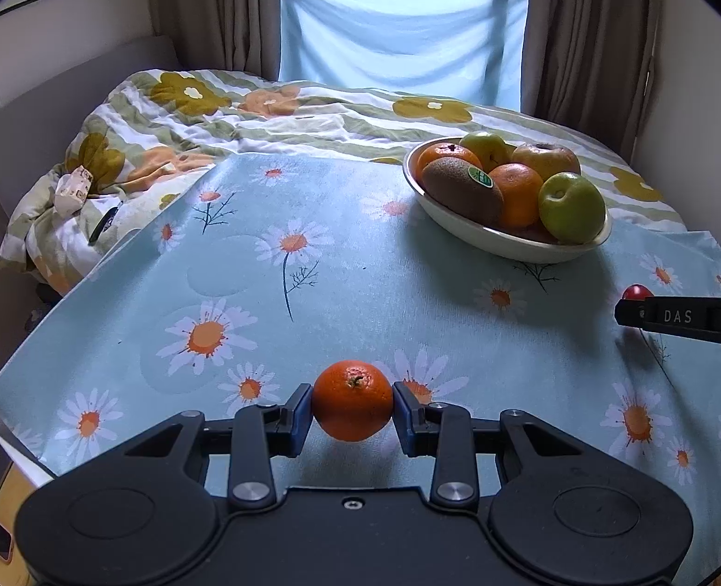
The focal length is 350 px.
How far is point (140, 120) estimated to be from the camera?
34.19 inches

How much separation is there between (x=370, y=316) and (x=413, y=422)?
4.75 inches

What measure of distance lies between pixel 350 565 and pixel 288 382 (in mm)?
152

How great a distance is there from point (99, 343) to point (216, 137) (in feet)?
3.087

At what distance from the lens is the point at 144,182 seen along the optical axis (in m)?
0.751

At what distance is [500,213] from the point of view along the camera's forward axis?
24.0 cm

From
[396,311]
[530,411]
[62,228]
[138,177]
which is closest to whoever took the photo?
[530,411]

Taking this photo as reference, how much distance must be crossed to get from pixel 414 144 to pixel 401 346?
77.6 cm

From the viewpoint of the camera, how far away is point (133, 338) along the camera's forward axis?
20.5cm

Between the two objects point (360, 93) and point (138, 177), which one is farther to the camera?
point (360, 93)

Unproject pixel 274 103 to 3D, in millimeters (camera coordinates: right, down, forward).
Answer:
(-307, -693, 1098)

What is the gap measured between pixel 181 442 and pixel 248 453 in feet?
0.065

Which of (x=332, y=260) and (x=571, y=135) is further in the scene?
(x=571, y=135)

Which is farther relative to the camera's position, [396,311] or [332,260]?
[332,260]

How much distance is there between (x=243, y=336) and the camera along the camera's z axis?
0.686 feet

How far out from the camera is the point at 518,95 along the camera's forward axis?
1282 millimetres

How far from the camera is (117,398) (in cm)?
17.2

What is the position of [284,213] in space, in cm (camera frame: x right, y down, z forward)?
(-6.8, -7.2, 30.2)

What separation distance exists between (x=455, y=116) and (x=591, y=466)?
1.128 m

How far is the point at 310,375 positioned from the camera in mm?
191

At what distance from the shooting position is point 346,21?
4.008 ft

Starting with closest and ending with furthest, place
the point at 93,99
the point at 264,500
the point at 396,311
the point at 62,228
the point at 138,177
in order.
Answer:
the point at 264,500 < the point at 396,311 < the point at 62,228 < the point at 138,177 < the point at 93,99

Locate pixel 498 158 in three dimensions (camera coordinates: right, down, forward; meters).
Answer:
(0.135, -0.132, 0.302)
